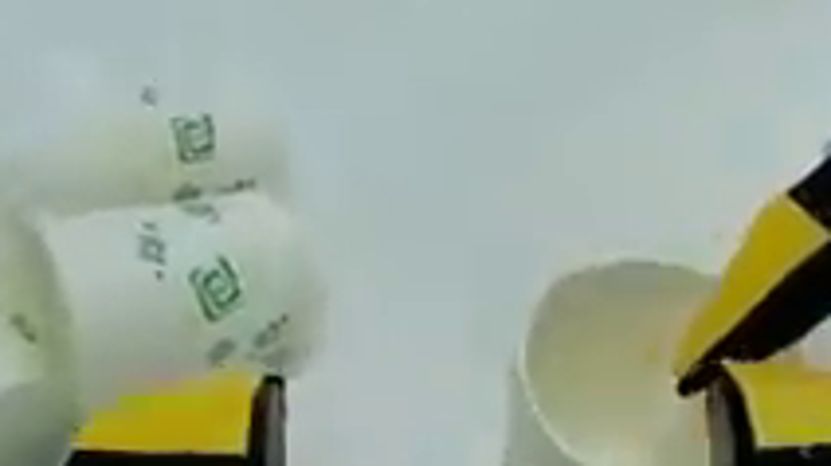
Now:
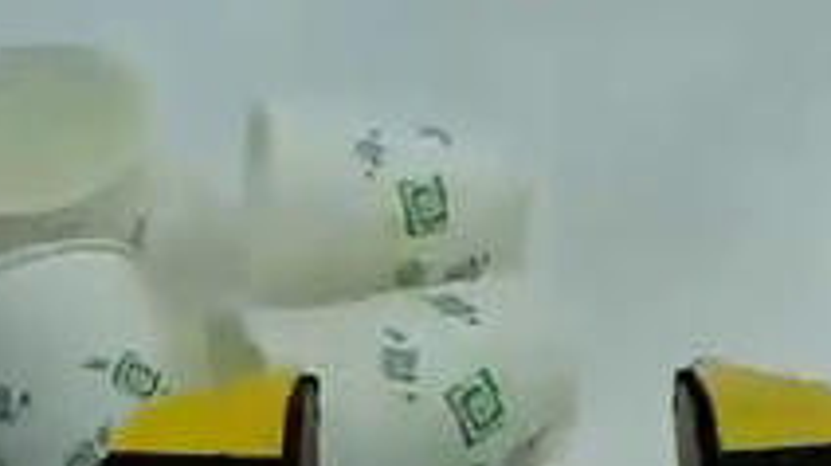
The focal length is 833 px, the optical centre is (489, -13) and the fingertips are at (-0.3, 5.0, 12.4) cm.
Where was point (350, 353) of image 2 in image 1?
[117, 244]
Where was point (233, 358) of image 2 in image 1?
[37, 258]
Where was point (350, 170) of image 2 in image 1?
[137, 112]
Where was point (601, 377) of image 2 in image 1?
[369, 286]
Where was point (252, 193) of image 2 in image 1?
[58, 131]
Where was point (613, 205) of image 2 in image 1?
[393, 150]
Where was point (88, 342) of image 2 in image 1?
out of view
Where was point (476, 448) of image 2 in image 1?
[219, 324]
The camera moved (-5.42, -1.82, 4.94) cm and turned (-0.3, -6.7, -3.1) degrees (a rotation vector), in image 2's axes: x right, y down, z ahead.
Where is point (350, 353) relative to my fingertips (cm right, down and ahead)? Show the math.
In image 1: (117, 244)
Lens distortion: noticeable, but triangulation still works here
Corrected for the turn = (117, 244) rotated by (0.3, 6.7, 3.1) degrees = (217, 211)
Parallax in y = 211 - 353 = -142 px
Pixels from centre = 211 - (-13) = 224 px
Depth = (focal length * move down - pixels from centre * move ahead) / parallax = (833 * (-1.82) - 224 * 4.94) / (-142) = (-1516.06 - 1106.56) / (-142) = -2622.62 / (-142) = 18.5 cm
Right of the camera: about -3.4 cm
Down from the camera: about 8.8 cm
Offset = (right, down, depth) - fingertips = (-3.4, 8.8, 18.5) - (-0.3, 5.0, 12.4) = (-3.1, 3.8, 6.1) cm
Is that point where the fingertips would close? no
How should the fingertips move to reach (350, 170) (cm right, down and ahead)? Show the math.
In image 1: (137, 112)
Lens distortion: too large to triangulate
Depth: about 23.8 cm
Right of the camera: about -4.1 cm
Down from the camera: about 5.4 cm
Offset = (right, down, depth) - fingertips = (-4.1, 5.4, 23.8) - (-0.3, 5.0, 12.4) = (-3.8, 0.4, 11.4) cm
Is that point where the fingertips would close? no
